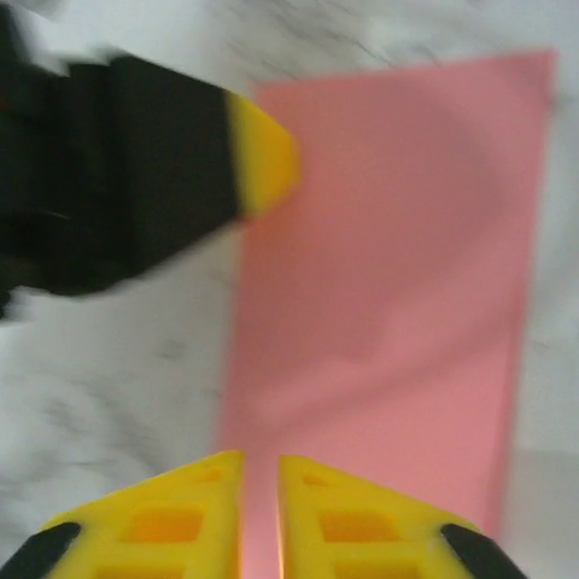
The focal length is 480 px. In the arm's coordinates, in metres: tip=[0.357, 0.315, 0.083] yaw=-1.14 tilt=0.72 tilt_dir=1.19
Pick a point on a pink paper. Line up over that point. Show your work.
Pink paper: pixel (385, 282)
Where the gripper would land: (377, 418)
Gap right in the image ≈ 0.003 m
Gap up in the image ≈ 0.044 m
Image right, in the arm's axes = (cos(yaw), sin(yaw)) = (cos(-1.14), sin(-1.14)) = (0.418, -0.909)
Image up, in the arm's axes = (-sin(yaw), cos(yaw)) = (0.909, 0.418)
Move = gap right × image right + gap up × image up = 0.003 × (0.418, -0.909) + 0.044 × (0.909, 0.418) = (0.041, 0.016) m
Target = tip + move = (0.357, 0.315) + (0.041, 0.016) = (0.398, 0.331) m
Length of the move = √(0.041² + 0.016²) = 0.044 m
Lined up before the move (within 0.02 m)? 0.044 ≥ 0.02, so no
